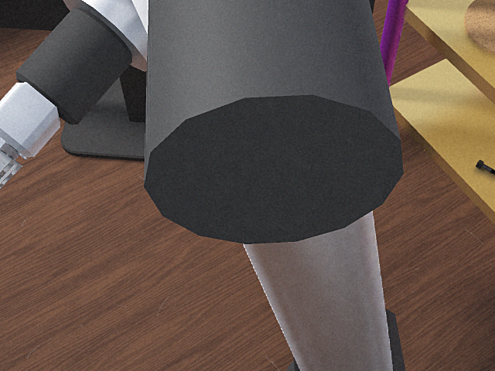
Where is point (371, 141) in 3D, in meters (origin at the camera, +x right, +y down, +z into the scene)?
(0.044, -0.016, 0.257)

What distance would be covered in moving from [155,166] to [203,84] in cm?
3.7

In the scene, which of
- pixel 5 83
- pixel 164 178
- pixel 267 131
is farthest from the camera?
pixel 5 83

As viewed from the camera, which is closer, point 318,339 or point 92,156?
point 318,339

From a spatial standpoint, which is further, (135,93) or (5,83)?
(5,83)

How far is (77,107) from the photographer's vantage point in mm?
460

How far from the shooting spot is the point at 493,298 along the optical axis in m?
0.78

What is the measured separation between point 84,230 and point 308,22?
0.63m

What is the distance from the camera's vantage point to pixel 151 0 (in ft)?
1.02

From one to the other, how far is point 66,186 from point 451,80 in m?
0.51

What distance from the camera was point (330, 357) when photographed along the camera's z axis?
0.48 meters

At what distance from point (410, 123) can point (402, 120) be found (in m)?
0.01

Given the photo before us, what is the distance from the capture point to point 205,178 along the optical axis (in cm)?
27.0

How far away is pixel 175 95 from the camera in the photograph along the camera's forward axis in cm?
25.3

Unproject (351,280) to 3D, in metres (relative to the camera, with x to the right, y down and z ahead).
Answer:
(0.057, 0.052, 0.398)

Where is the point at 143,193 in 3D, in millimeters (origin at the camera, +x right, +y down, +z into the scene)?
(-125, 10, 867)

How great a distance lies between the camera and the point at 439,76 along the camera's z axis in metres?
0.94

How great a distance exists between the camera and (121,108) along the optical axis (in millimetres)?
929

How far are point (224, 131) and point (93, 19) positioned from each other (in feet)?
0.80

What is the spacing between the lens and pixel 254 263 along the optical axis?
396 millimetres

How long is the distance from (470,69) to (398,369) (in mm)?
324

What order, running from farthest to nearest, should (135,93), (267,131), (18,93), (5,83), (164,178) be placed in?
(5,83) → (135,93) → (18,93) → (164,178) → (267,131)

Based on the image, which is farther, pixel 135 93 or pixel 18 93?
pixel 135 93
